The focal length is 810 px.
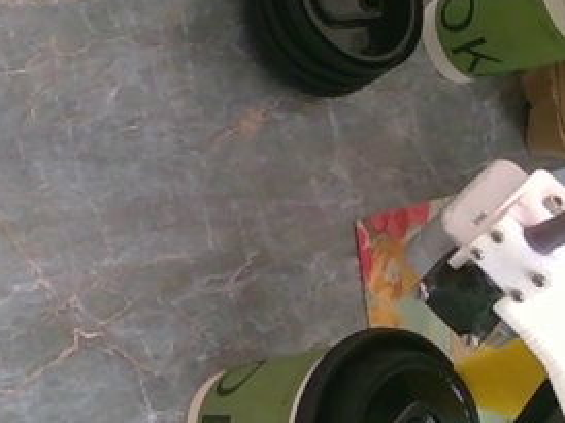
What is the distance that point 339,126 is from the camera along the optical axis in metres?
0.486

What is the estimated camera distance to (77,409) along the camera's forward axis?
13.98 inches

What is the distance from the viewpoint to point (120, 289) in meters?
0.379

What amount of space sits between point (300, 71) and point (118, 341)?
6.69 inches

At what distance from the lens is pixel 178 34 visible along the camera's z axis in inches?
16.76

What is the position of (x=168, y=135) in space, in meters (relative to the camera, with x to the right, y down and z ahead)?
(-0.059, -0.039, 0.411)

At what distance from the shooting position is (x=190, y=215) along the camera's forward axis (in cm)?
41.0

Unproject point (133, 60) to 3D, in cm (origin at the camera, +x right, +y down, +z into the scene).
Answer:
(-7.6, -7.6, 40.6)

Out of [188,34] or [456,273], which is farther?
[188,34]

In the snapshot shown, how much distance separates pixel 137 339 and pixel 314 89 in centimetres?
16.9

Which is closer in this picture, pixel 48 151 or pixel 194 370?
pixel 48 151

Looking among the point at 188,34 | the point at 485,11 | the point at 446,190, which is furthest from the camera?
the point at 446,190

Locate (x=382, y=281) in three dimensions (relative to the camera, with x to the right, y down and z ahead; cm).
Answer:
(5.6, 4.0, 46.4)

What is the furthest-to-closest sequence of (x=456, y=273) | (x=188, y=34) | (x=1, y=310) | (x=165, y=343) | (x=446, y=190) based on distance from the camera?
(x=446, y=190) > (x=188, y=34) > (x=165, y=343) > (x=1, y=310) > (x=456, y=273)

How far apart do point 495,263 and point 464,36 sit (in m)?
0.331

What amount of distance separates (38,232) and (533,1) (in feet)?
0.997

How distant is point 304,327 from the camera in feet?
1.451

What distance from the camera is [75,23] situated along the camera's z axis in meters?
0.390

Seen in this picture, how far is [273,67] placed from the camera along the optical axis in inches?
17.85

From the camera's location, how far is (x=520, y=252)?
0.712 feet

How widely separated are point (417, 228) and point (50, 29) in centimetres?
22.0

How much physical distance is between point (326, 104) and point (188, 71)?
0.095 meters

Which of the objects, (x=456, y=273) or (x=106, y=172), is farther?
(x=106, y=172)
